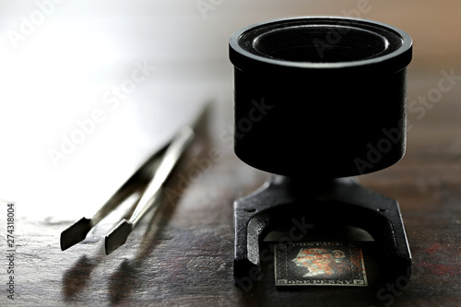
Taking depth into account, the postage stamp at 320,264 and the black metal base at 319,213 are 19 mm apart.
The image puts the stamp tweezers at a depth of 282 mm.
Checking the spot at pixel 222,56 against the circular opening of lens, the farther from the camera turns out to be the spot at pixel 222,56.
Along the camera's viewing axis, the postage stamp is 247 mm out.
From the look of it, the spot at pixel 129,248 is 258 mm from the camera.
